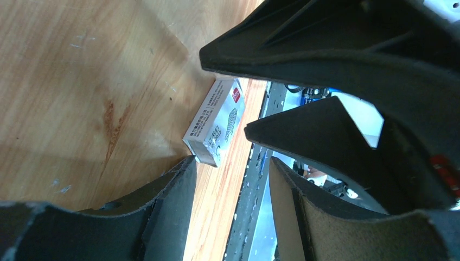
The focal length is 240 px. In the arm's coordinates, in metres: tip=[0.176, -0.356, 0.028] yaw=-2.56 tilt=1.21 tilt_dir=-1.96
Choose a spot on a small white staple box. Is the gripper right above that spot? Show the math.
Small white staple box: pixel (213, 128)
Where the gripper would land: (231, 160)
Error right in the picture: about -0.008 m
Error up in the picture: about 0.023 m
Picture right, in the arm's axes = (cos(yaw), sin(yaw)) = (cos(-2.56), sin(-2.56)) = (-0.836, -0.549)
Picture up, in the arm's axes = (-sin(yaw), cos(yaw)) = (0.549, -0.836)
Move = error right * picture right + error up * picture up = -0.008 * (-0.836, -0.549) + 0.023 * (0.549, -0.836) = (0.019, -0.015) m
Goal = tip + move = (0.176, -0.356) + (0.019, -0.015) = (0.195, -0.371) m
Length of the move = sqrt(0.019^2 + (-0.015)^2) = 0.024 m
Lined up (within 0.02 m)? 0.024 >= 0.02, so no
